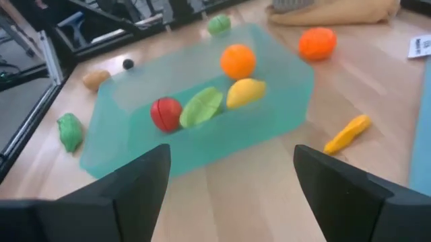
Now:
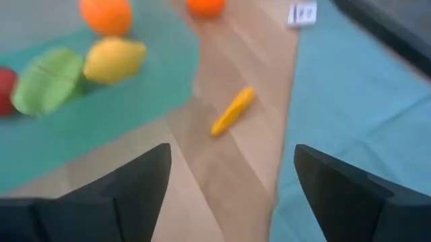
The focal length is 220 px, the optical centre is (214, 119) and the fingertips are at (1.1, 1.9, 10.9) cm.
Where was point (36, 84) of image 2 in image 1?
[194, 108]
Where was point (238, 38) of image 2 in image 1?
[350, 74]
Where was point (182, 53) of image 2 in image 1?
[297, 86]
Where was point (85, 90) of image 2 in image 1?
[223, 111]
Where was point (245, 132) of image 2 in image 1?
[360, 153]
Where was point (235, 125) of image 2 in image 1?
[348, 147]
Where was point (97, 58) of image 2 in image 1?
[233, 91]
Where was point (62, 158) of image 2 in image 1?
[204, 160]
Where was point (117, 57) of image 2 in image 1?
[246, 89]
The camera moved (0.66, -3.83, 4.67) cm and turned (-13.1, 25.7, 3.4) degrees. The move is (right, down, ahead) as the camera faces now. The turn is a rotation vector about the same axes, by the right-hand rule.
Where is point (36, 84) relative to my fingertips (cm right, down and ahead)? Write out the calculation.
In image 1: (194, 108)
Lens distortion: small
With the camera's turn undone = (194, 108) rotated by (13.1, -25.7, -3.4) degrees = (76, 54)
Disparity in x = 76 - 36 = 40 px
Pixels from centre = 76 - 214 = -138 px
Depth = (focal length * move right - pixels from centre * move ahead) / disparity = (220 * 0.66 - (-138) * 4.67) / 40 = (145.2 - (-644.46)) / 40 = 789.66 / 40 = 19.7 cm
Right of the camera ~ -16.2 cm
Down from the camera ~ -3.2 cm
Offset = (right, down, depth) - fingertips = (-16.2, -3.2, 19.7) - (1.1, 1.9, 10.9) = (-17.3, -5.1, 8.8) cm
If I closed now, would that point be between the fingertips? no
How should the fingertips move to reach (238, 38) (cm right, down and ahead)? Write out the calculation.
In image 1: (350, 74)
Lens distortion: small
With the camera's turn undone = (350, 74) rotated by (13.1, -25.7, -3.4) degrees = (238, 24)
Disparity in y = 24 - 38 = -14 px
Pixels from centre = 24 - 119 = -95 px
Depth = (focal length * move down - pixels from centre * move ahead) / disparity = (220 * (-3.83) - (-95) * 4.67) / (-14) = (-842.6 - (-443.65)) / (-14) = -398.95 / (-14) = 28.5 cm
Right of the camera = (x - centre x) * depth / focal length = (238 - 214) * 28.5 / 220 = 3.1 cm
Down from the camera = (y - centre y) * depth / focal length = (38 - 119) * 28.5 / 220 = -10.5 cm
Offset = (right, down, depth) - fingertips = (3.1, -10.5, 28.5) - (1.1, 1.9, 10.9) = (2.0, -12.4, 17.6) cm
If I closed now, would that point be between the fingertips? no
